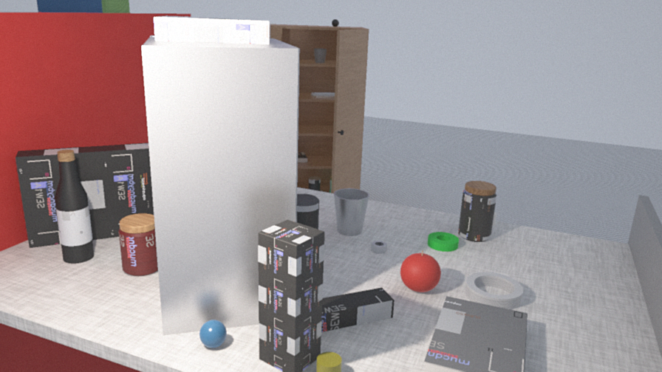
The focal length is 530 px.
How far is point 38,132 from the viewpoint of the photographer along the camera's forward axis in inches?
46.50

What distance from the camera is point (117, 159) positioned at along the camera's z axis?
117.9cm

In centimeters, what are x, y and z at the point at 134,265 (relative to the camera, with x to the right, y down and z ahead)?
(-38.4, 15.5, 104.6)

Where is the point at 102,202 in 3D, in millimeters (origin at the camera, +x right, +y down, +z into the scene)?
(-510, 37, 1194)

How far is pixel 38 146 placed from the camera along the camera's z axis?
1.188 metres

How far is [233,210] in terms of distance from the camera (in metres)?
0.839

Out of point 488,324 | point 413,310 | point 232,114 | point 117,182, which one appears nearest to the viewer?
point 232,114

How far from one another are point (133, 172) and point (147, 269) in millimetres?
258

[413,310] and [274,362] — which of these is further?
[413,310]

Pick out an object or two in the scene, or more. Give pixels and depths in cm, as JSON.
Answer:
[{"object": "ball", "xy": [213, 333], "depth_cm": 82.9}, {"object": "box", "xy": [212, 29], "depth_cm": 83.5}]

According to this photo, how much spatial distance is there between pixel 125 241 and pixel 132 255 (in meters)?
0.030

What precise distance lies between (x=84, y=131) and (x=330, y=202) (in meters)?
0.656

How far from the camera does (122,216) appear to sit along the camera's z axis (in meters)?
1.222

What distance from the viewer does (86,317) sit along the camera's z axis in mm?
916

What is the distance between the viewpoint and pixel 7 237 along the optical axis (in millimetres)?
1152

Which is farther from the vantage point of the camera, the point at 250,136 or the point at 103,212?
the point at 103,212

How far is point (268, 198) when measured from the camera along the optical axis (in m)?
0.848

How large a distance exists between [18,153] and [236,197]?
0.588 meters
